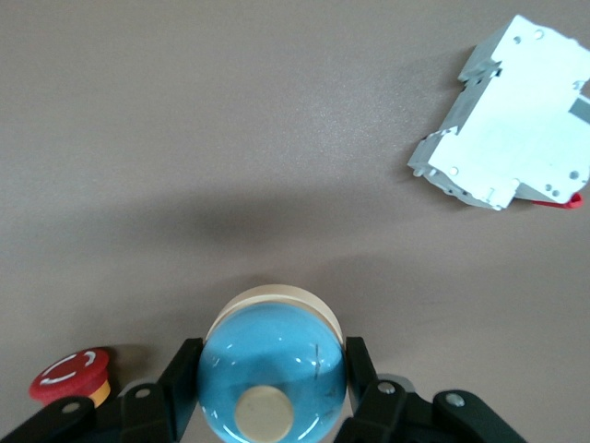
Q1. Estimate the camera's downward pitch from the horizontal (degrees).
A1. 82

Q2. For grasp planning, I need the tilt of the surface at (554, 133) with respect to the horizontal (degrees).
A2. 1

